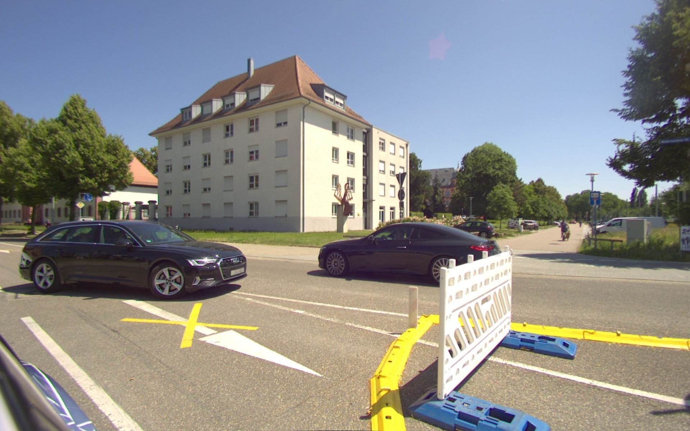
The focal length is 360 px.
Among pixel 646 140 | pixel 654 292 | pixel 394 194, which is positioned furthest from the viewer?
pixel 394 194

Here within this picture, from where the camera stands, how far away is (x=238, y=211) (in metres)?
36.1

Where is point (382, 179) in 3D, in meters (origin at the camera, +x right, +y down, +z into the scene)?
(5.26, -4.18, 43.80)

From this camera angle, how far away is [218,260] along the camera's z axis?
6639 millimetres

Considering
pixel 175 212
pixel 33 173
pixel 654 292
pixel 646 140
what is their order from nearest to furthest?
pixel 654 292
pixel 646 140
pixel 33 173
pixel 175 212

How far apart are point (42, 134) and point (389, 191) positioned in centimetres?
3412

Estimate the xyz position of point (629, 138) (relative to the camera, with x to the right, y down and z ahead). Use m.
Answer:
(14.19, -3.61, 17.53)

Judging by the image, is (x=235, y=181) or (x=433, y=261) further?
(x=235, y=181)

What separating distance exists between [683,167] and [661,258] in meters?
4.70

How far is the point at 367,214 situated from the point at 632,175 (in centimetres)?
2779

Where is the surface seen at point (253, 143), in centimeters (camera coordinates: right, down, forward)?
(-842, -668, 3499)

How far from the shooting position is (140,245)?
263 inches

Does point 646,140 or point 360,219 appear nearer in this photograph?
point 646,140

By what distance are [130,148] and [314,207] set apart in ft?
54.3

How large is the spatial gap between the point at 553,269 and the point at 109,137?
111 ft

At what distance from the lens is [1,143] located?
3936 centimetres

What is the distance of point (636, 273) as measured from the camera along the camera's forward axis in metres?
9.91

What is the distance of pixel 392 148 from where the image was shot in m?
46.3

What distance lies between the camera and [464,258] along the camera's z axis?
7.67m

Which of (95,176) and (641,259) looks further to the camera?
(95,176)

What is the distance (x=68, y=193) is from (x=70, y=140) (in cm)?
406

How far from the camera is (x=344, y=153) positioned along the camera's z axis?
3683 cm

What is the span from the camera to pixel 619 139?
17.8m
